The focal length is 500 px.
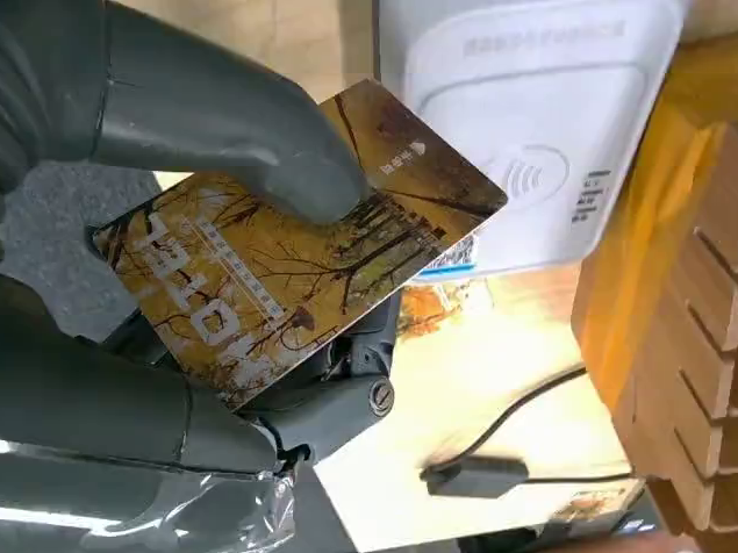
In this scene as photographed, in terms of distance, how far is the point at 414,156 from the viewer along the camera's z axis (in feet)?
0.419

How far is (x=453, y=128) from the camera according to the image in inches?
6.10

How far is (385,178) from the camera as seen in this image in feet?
0.411

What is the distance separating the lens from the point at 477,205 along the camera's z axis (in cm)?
12.2

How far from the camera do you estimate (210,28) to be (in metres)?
0.156

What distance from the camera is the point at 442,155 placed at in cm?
12.8

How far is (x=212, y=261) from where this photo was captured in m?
0.117
